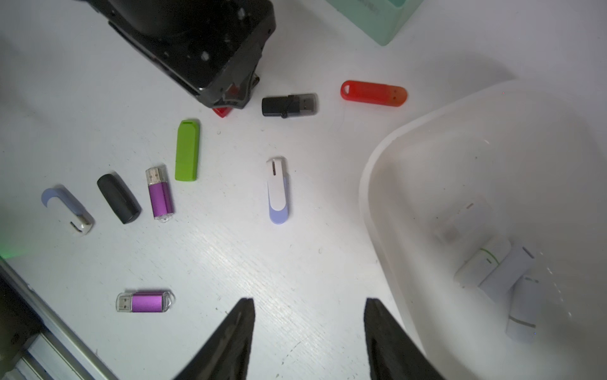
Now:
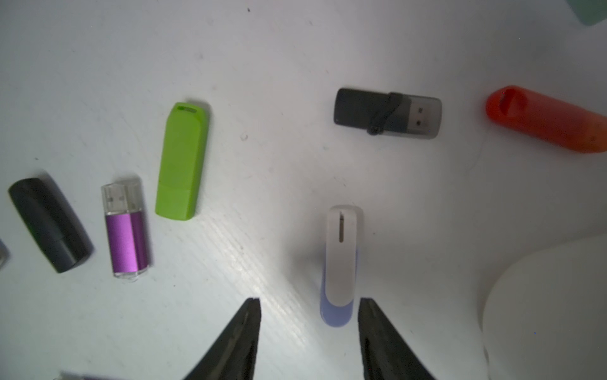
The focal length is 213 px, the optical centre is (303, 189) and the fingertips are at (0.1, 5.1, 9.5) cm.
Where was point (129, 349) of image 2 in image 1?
[164, 266]
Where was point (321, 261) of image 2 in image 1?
[266, 189]
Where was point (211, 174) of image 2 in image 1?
[203, 155]
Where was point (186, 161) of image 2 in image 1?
[189, 148]
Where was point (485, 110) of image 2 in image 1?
[341, 94]
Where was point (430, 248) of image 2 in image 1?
[326, 171]
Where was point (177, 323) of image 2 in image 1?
[191, 244]
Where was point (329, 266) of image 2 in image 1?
[270, 189]
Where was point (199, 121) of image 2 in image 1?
[194, 127]
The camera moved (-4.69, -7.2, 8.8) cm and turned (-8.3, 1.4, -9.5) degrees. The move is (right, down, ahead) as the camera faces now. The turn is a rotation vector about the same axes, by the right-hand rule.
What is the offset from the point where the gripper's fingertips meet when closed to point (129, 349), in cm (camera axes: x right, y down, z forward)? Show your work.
Match in image 1: (164, 266)
Lens distortion: small
Corrected for the turn = (164, 266) rotated by (8.3, -1.4, 9.5) degrees = (153, 210)
Shift in y = 210 - 349 = -139 px
Pixels from centre = 210 - 189 = 21 px
Depth = (focal length · move down - pixels from centre · move ahead) / shift = (213 · (-7.2) - 21 · 8.8) / (-139) = (-1533.6 - 184.8) / (-139) = -1718.4 / (-139) = 12.4 cm
Right of the camera ≈ -10.2 cm
Down from the camera ≈ 8.7 cm
Offset = (right, down, depth) - fingertips = (-10.2, 8.7, 12.4) - (0.1, 5.1, 9.5) = (-10.3, 3.6, 2.9) cm
Is that point where the fingertips would close? no
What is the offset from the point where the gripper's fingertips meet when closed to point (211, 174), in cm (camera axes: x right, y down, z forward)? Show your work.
Match in image 1: (203, 155)
Lens distortion: small
Corrected for the turn = (203, 155) rotated by (8.3, -1.4, 9.5) degrees = (202, 104)
Shift in y = 104 - 174 = -70 px
Pixels from centre = 104 - 189 = -85 px
Depth = (focal length · move down - pixels from centre · move ahead) / shift = (213 · (-7.2) - (-85) · 8.8) / (-70) = (-1533.6 - (-748)) / (-70) = -785.6 / (-70) = 11.2 cm
Right of the camera = (x - centre x) · depth / focal length = (211 - 303) · 11.2 / 213 = -4.8 cm
Down from the camera = (y - centre y) · depth / focal length = (174 - 189) · 11.2 / 213 = -0.8 cm
Offset = (right, down, depth) - fingertips = (-4.8, -0.8, 11.2) - (0.1, 5.1, 9.5) = (-4.9, -5.9, 1.7) cm
Is that point where the fingertips would close? no
